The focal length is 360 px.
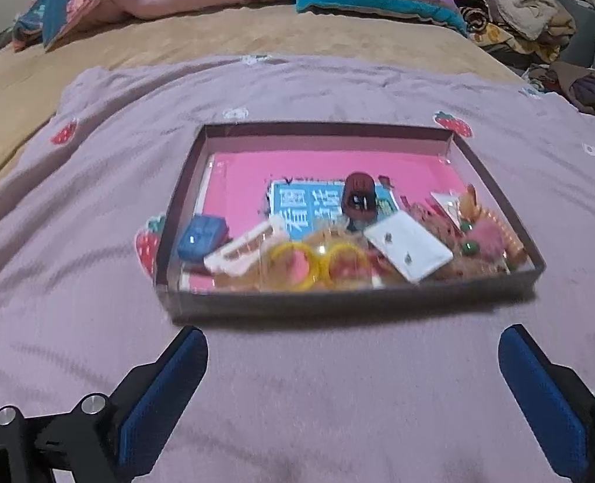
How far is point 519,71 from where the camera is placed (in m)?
1.39

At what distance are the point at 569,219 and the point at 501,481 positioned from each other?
0.32m

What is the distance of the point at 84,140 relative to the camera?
41.4 centimetres

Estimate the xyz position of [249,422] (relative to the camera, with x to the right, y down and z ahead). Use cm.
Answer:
(-3.3, 11.2, 20.3)

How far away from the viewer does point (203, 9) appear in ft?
3.42

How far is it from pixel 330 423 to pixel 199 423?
8.3 cm

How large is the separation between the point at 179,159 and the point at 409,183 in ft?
0.84

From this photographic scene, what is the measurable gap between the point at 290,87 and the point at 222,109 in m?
0.12

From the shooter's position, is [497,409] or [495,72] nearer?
[497,409]

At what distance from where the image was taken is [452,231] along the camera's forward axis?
0.890 feet

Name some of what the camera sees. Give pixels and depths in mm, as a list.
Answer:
- purple blanket (352, 415): 207 mm

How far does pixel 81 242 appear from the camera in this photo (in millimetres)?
294

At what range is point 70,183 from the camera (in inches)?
13.09

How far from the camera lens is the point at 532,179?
1.273 feet

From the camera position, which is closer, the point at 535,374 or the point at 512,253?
the point at 535,374

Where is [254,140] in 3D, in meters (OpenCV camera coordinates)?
(-0.052, -0.115, 0.399)

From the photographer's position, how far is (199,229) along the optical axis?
283 mm

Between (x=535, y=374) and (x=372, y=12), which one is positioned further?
(x=372, y=12)
